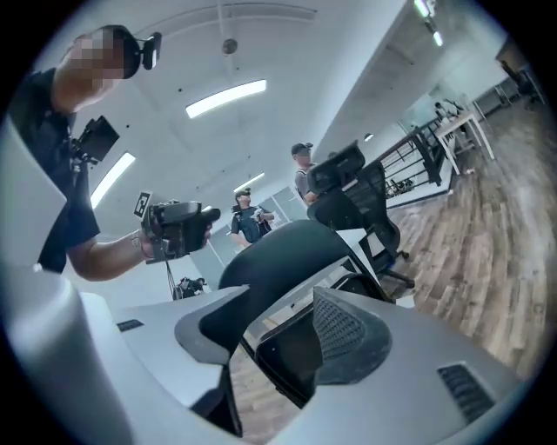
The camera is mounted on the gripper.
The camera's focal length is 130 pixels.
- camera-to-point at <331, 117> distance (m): 2.14
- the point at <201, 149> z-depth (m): 2.72
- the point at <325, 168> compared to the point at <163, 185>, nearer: point at <325, 168>
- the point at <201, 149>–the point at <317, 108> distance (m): 2.85
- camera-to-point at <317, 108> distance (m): 2.25
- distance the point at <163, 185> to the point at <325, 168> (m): 4.15
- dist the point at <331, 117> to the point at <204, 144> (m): 2.91
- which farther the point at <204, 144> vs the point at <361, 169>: point at <204, 144>
